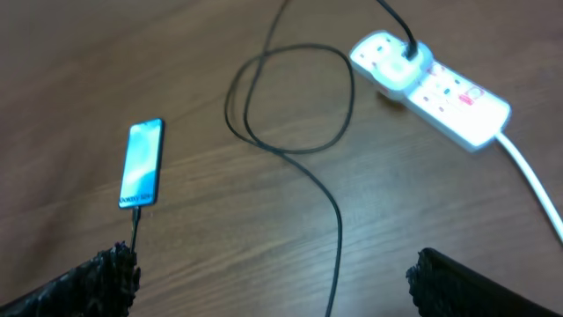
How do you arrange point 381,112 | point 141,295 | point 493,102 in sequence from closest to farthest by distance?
point 493,102 → point 381,112 → point 141,295

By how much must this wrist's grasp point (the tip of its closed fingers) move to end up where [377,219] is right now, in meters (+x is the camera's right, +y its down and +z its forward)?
(0.120, 0.041, 0.250)

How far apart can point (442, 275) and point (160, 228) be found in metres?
0.441

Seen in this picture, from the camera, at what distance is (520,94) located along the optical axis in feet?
1.108

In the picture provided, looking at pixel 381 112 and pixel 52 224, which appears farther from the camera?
pixel 52 224

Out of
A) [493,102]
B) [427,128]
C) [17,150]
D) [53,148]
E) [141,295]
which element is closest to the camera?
[493,102]

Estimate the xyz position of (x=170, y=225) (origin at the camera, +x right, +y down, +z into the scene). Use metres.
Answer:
(-0.169, 0.106, 0.442)

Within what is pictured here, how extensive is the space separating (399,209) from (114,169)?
0.486 metres

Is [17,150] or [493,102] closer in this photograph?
[493,102]

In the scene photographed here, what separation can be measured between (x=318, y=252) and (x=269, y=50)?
0.342 m

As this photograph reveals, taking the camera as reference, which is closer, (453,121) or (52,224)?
(453,121)

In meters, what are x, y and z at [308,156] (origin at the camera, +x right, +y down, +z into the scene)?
(0.042, -0.001, 0.405)

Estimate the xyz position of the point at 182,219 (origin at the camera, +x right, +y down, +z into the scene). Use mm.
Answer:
(-148, 96, 438)

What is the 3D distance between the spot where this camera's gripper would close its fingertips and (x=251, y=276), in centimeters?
30.5

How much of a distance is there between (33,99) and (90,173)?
0.349 m

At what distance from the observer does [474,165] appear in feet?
1.081

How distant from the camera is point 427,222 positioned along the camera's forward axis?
1.071 ft

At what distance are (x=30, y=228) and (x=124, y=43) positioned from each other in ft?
1.423

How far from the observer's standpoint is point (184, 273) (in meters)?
0.407

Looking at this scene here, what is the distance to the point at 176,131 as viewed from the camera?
19.89 inches

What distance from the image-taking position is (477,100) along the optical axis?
0.327m

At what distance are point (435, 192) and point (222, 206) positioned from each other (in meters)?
0.285

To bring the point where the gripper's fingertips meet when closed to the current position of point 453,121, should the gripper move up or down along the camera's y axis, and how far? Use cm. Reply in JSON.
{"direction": "up", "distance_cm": 7.6}

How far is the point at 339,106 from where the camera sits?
1.361 feet

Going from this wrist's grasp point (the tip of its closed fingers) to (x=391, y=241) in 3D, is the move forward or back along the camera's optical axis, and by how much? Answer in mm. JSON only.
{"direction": "forward", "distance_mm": 237}

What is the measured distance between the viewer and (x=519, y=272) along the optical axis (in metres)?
0.284

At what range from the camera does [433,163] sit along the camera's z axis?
0.346 metres
